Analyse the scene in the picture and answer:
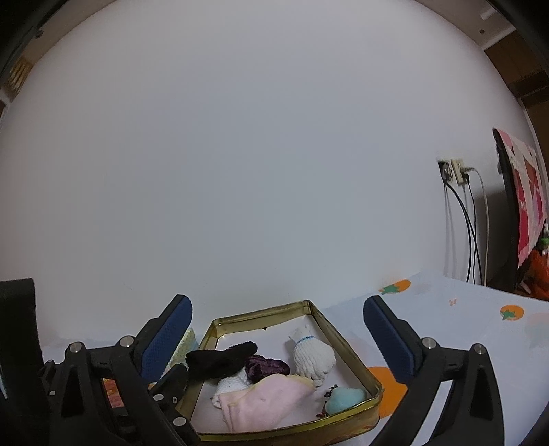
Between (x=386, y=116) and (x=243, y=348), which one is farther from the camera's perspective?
(x=386, y=116)

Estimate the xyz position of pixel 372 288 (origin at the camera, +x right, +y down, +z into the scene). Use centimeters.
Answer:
(22.3, 12.3, 43.9)

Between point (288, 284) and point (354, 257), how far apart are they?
15.2cm

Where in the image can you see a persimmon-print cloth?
(474, 308)

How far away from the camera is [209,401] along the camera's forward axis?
0.624 ft

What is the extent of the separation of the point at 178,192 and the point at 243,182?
0.431 feet

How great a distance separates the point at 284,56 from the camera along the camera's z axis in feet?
1.148

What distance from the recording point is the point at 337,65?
0.365 m

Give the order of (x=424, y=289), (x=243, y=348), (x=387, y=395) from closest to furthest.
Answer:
1. (x=387, y=395)
2. (x=243, y=348)
3. (x=424, y=289)

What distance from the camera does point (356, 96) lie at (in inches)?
15.28

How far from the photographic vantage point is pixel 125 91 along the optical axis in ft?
1.058

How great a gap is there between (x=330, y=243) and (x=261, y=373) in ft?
0.938

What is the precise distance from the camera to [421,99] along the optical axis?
0.401 metres

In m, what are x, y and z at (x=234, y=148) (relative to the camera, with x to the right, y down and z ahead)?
(-0.080, -0.170, 0.384)

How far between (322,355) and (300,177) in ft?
1.039

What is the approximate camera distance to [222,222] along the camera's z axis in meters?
0.395

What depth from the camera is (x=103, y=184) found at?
358 mm

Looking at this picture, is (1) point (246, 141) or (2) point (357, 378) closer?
(2) point (357, 378)
